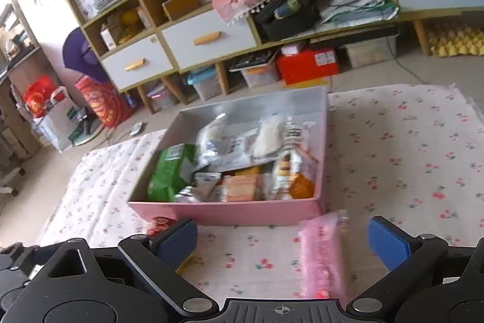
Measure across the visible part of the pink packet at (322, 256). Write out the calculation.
True span ≈ 3.8 cm
Opposite edges: (299, 257), (343, 256)
Apparent span = sqrt((343 - 299)^2 + (257 - 256)^2) = 44 px
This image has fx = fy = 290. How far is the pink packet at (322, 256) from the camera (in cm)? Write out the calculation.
Distance from the camera = focal length * true span / apparent span = 290 * 3.8 / 44 = 25.0 cm
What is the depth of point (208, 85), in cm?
124.2
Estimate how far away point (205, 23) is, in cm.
99.6
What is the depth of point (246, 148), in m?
0.374
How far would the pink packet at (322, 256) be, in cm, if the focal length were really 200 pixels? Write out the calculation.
Distance from the camera = focal length * true span / apparent span = 200 * 3.8 / 44 = 17.3 cm
